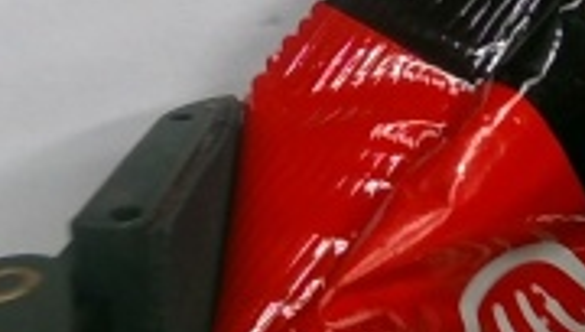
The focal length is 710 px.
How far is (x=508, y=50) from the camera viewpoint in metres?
0.089

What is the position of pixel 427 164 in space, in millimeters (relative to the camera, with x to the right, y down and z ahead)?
(16, 0, 84)

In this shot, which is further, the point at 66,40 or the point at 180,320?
the point at 66,40

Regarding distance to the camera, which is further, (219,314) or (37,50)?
(37,50)

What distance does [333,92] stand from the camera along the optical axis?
0.087 metres

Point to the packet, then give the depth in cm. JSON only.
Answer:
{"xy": [498, 255], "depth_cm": 8.5}

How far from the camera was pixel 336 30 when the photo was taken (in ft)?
0.299

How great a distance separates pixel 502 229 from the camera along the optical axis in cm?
8.5

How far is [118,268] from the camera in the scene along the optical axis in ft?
0.215

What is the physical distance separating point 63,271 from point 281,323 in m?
0.022

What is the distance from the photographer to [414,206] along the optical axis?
0.083 m

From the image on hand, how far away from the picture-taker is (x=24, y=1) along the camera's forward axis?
0.117 meters

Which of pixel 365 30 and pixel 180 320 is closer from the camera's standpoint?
pixel 180 320

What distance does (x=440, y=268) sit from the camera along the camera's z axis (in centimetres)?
8.3

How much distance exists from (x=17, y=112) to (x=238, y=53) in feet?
0.114

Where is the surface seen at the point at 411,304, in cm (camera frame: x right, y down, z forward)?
(1.4, 1.6, 8.1)
